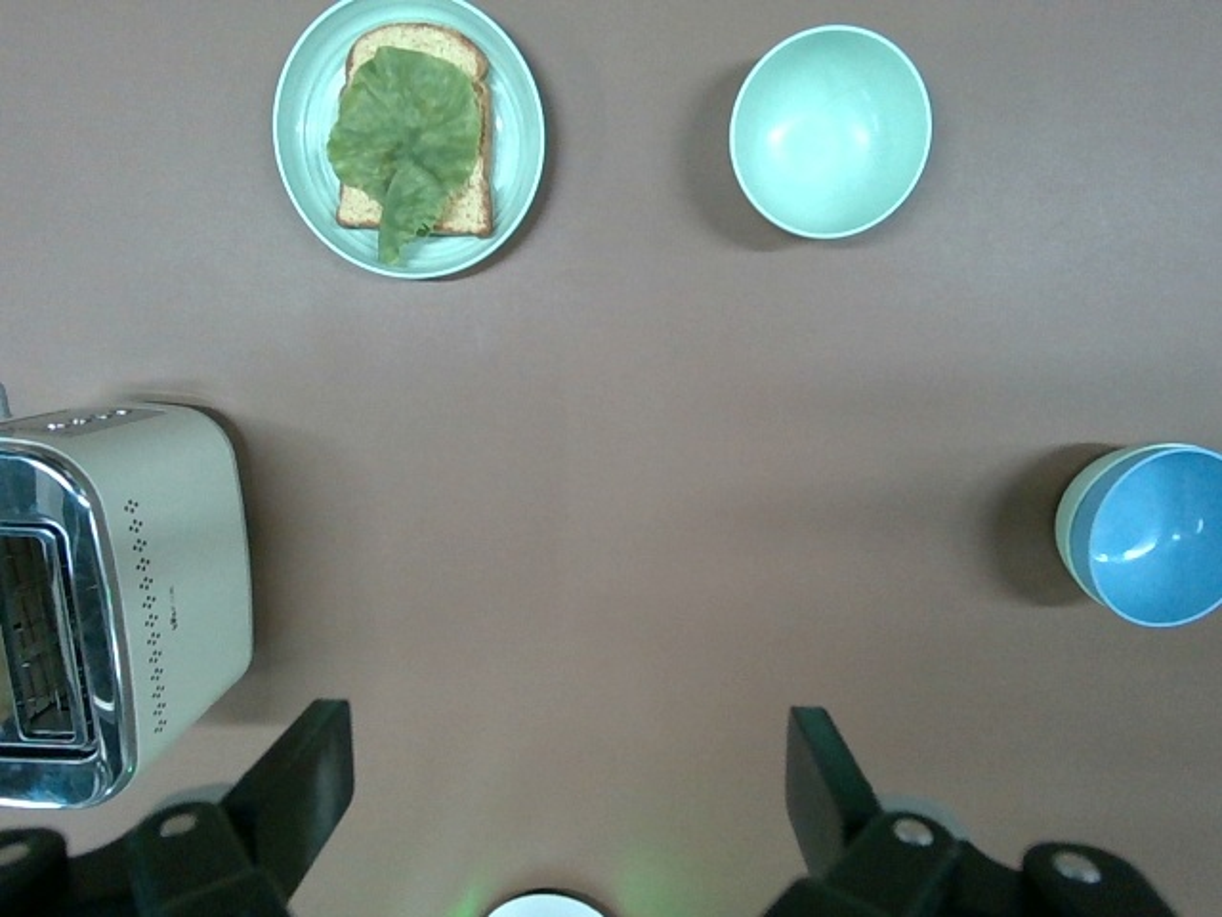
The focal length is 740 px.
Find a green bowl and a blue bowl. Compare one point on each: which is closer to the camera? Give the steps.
Green bowl: pixel (833, 115), depth ≈ 53.0 cm
Blue bowl: pixel (1138, 516), depth ≈ 58.4 cm
Comparison: 53.0 < 58.4
Answer: green bowl
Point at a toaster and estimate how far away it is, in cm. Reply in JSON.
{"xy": [125, 558], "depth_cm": 46.9}
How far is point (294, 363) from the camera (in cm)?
59.8
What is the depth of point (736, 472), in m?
0.60
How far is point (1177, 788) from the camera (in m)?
0.65
